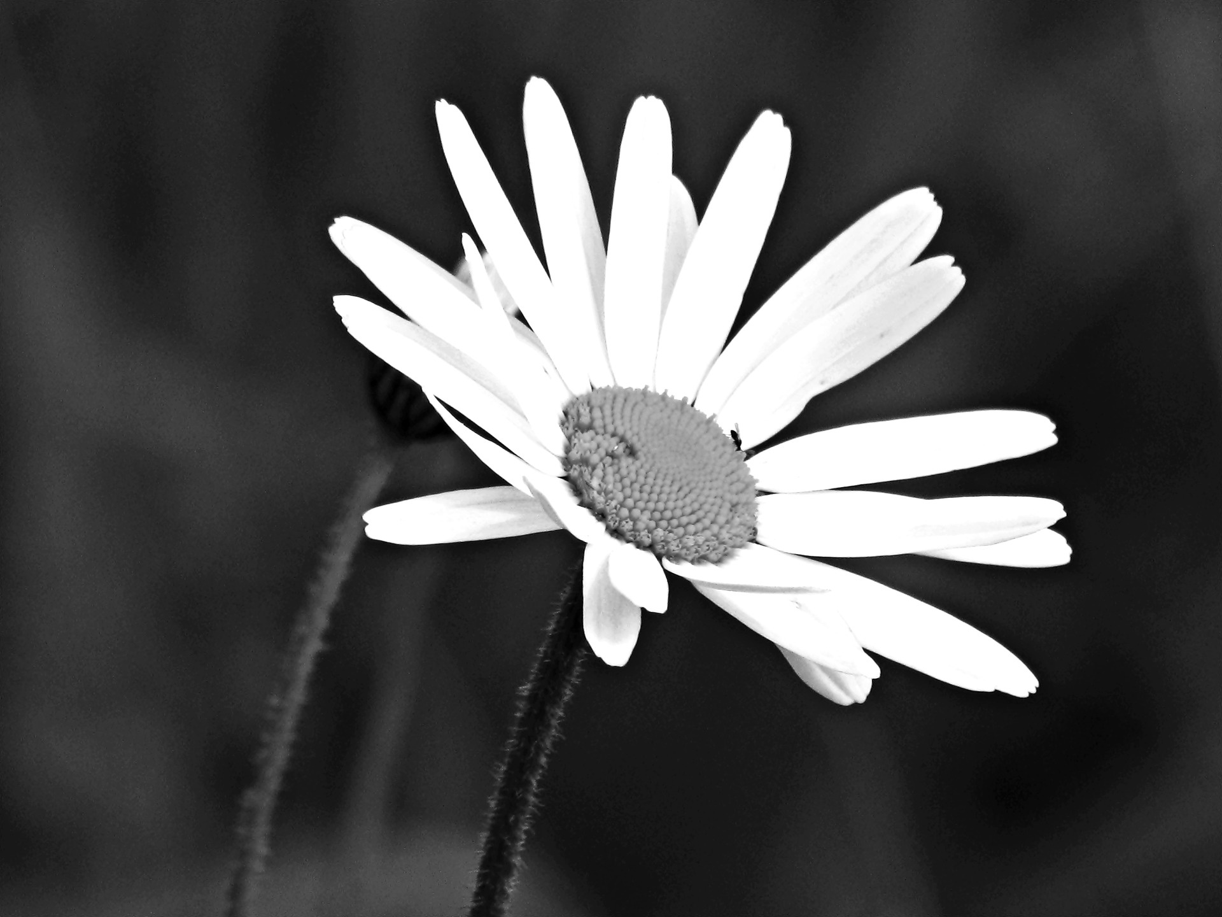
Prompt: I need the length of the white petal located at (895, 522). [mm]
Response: 18 millimeters

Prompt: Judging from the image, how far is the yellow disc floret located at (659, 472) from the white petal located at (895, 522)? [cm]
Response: 1.4 centimeters

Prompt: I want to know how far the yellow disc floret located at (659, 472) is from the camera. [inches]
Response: 4.5 inches

